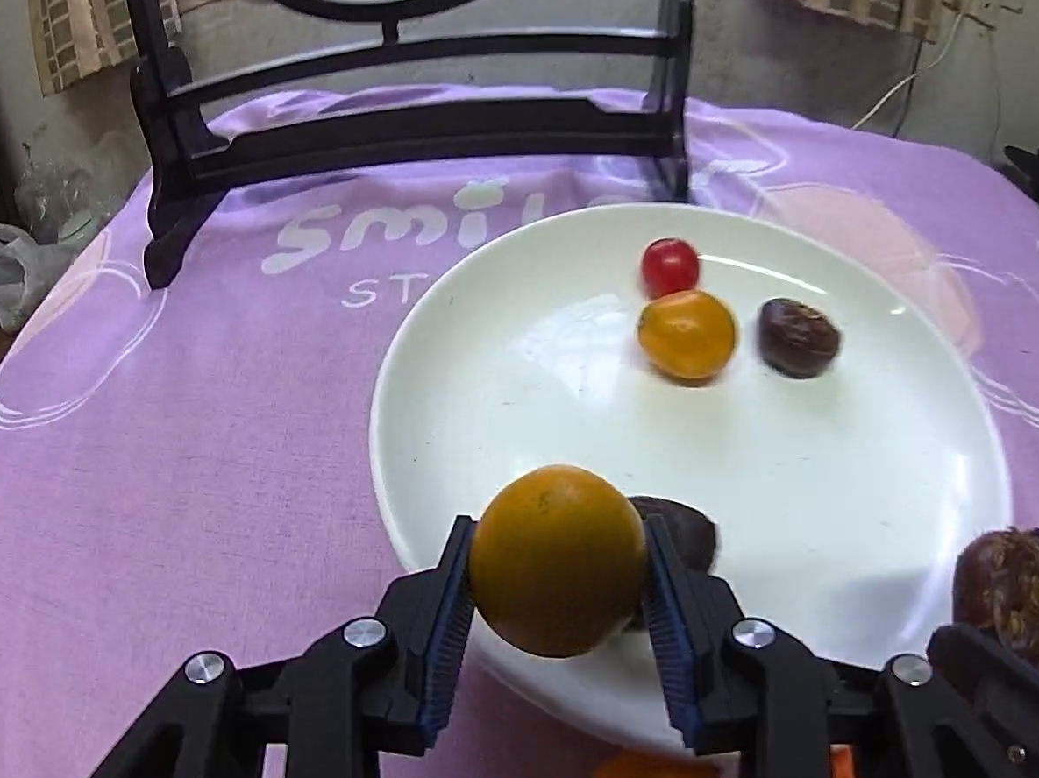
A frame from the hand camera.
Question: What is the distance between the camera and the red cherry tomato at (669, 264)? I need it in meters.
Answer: Approx. 0.245 m

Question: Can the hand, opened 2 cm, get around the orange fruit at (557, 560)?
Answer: Nope

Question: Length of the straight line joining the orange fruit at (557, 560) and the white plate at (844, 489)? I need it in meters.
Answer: Approx. 0.153 m

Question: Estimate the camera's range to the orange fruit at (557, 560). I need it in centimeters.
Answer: Approx. 9.7 cm

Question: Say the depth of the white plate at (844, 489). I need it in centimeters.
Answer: Approx. 19.5 cm

